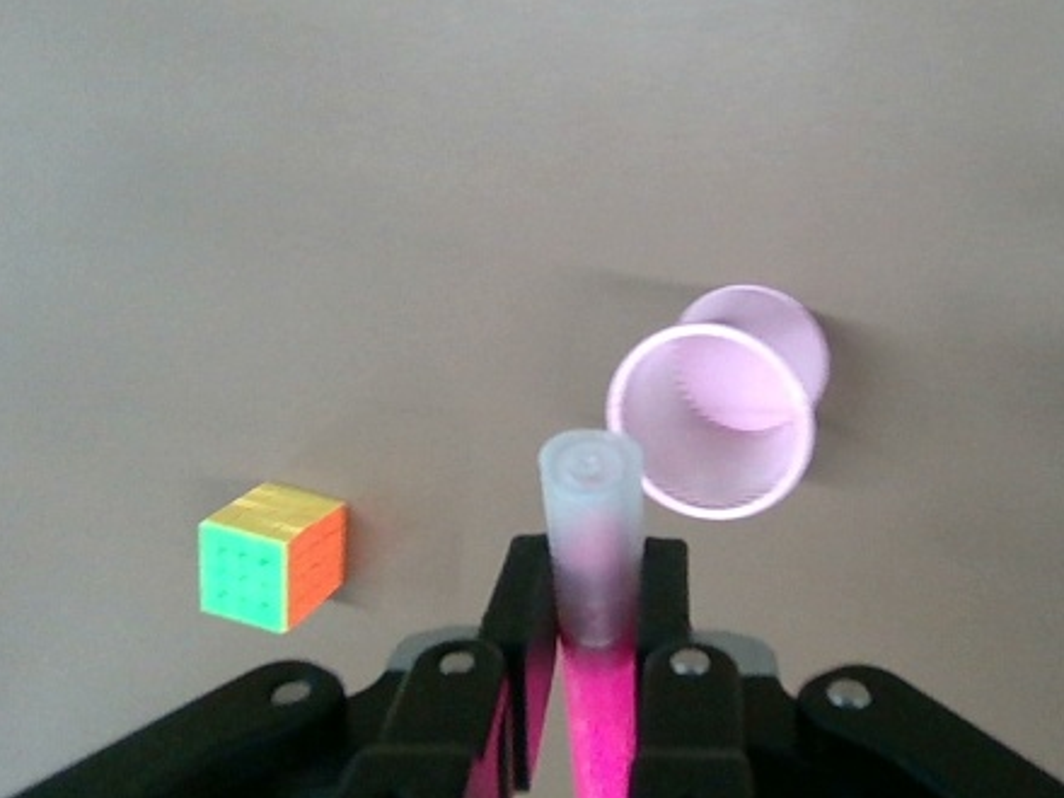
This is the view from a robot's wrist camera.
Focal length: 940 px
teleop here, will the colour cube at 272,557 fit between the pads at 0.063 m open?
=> no
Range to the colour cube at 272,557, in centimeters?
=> 53.5 cm
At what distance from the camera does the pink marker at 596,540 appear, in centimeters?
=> 14.3 cm
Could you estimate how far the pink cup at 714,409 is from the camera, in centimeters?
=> 50.1 cm
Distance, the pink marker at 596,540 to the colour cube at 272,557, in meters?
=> 0.461 m
